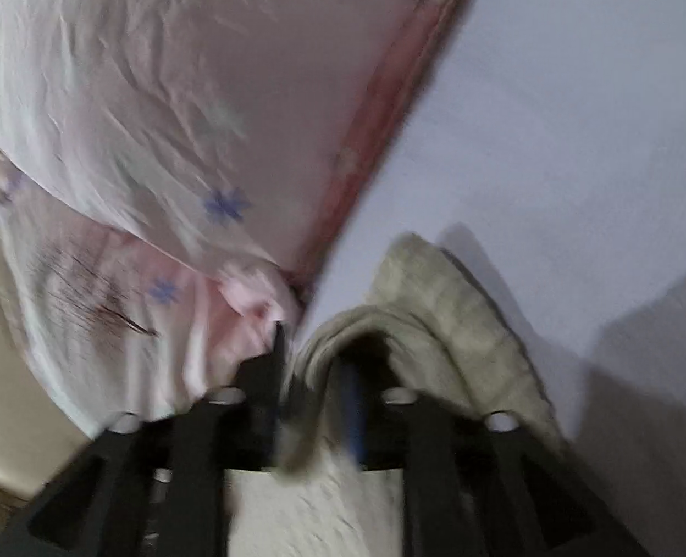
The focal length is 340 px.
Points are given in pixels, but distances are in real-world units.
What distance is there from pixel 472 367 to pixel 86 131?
184mm

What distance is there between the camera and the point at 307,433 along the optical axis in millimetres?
97

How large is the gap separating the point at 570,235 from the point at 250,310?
0.598ft

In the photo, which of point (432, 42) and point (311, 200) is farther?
point (311, 200)

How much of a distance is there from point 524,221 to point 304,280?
0.142 m

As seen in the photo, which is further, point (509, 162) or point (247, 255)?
point (247, 255)

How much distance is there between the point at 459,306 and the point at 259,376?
0.184ft

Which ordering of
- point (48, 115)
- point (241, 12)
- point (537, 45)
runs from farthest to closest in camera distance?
point (48, 115), point (241, 12), point (537, 45)

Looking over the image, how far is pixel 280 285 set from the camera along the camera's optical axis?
196mm

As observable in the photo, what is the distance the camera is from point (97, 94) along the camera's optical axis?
102mm

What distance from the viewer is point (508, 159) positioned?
8.0 centimetres

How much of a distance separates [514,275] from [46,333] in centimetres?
38.8

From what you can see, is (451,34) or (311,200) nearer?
(451,34)

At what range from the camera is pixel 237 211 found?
0.528 ft

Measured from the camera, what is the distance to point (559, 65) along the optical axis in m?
0.061

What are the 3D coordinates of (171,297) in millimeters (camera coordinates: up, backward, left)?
(-17, -238, 131)

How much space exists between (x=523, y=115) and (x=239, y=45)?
9.8 centimetres

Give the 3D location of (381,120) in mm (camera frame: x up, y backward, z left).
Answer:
(66, -131, -17)

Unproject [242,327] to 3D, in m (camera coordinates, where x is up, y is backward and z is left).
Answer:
(-0.037, -0.237, 0.072)

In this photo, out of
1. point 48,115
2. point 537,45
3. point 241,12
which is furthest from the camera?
point 48,115

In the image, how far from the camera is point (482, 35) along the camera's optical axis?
85mm

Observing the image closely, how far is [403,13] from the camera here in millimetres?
97

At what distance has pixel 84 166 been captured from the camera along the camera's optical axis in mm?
137
